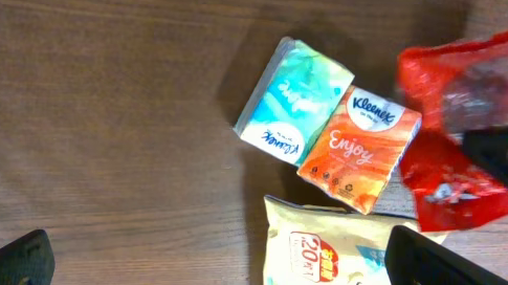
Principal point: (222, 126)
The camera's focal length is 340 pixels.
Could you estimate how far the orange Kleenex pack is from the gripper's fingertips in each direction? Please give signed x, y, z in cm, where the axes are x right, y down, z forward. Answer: (9.7, -3.2, 12.4)
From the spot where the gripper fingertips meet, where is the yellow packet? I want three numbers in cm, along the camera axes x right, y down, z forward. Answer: (7.2, 6.5, 14.0)
